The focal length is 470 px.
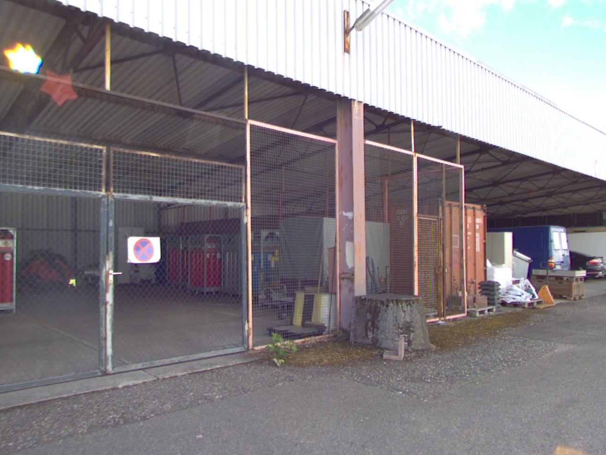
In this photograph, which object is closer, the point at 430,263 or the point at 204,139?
the point at 430,263

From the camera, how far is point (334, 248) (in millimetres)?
8076

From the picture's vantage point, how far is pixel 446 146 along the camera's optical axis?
1841 cm

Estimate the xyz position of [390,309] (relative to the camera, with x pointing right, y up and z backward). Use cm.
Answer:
(126, -116, -700)

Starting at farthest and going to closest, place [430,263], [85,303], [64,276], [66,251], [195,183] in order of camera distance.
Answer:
[195,183], [66,251], [64,276], [85,303], [430,263]

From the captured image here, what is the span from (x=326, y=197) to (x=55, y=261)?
12.6m

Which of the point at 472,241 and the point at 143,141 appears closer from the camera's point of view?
the point at 472,241

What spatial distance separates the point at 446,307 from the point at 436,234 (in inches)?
58.2

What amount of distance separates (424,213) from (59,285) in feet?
40.9

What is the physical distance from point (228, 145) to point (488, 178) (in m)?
15.0

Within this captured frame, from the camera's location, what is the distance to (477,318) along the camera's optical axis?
10.1 metres

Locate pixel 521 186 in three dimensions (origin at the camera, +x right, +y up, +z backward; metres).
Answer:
(12.69, 2.29, -28.96)

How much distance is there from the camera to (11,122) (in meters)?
10.6

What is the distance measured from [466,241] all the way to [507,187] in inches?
723

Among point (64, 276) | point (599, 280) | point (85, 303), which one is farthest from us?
point (599, 280)

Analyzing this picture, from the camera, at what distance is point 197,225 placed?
62.2ft

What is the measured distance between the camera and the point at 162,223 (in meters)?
20.8

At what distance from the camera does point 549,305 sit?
41.3 feet

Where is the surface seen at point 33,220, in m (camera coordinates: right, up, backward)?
(-10.38, 0.27, -16.88)

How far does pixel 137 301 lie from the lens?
12.4m

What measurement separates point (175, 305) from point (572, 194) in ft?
88.6

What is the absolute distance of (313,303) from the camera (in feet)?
26.1

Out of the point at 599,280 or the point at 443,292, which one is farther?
the point at 599,280
